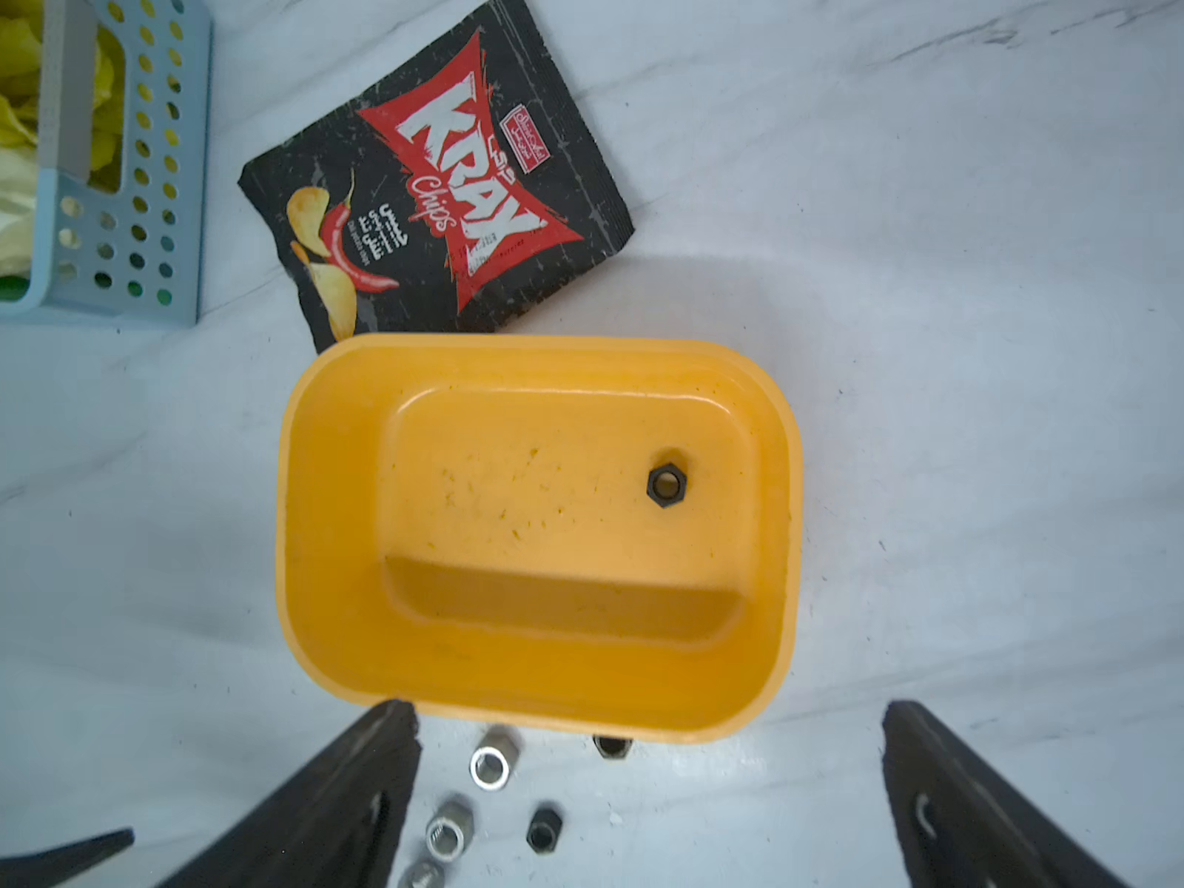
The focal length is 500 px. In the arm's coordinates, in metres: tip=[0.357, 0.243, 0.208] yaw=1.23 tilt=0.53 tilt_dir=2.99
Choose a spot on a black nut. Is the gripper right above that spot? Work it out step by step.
Black nut: pixel (666, 479)
Where the gripper would land: (690, 561)
Error right in the picture ≈ -0.013 m
Error up in the picture ≈ 0.043 m
Picture right, in the arm's axes = (cos(yaw), sin(yaw)) = (cos(1.23), sin(1.23)) = (0.334, 0.942)
Picture up, in the arm's axes = (-sin(yaw), cos(yaw)) = (-0.942, 0.334)
Move = error right · picture right + error up · picture up = -0.013 · (0.334, 0.942) + 0.043 · (-0.942, 0.334) = (-0.045, 0.002) m
Goal = tip + move = (0.357, 0.243) + (-0.045, 0.002) = (0.312, 0.245) m
Distance to move = √((-0.045)² + 0.002²) = 0.045 m
Lined up (within 0.02 m)? 0.045 ≥ 0.02, so no
